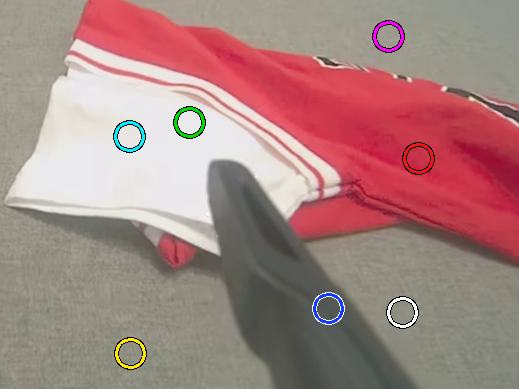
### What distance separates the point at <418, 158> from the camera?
0.322 meters

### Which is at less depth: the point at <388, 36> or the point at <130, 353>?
The point at <130, 353>

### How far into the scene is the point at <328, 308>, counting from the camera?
0.081 meters

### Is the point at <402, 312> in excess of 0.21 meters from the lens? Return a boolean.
True

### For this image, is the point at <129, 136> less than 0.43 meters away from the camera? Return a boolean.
True

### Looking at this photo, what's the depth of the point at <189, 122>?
0.293 meters

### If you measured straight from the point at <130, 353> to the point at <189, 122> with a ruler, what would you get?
0.114 meters

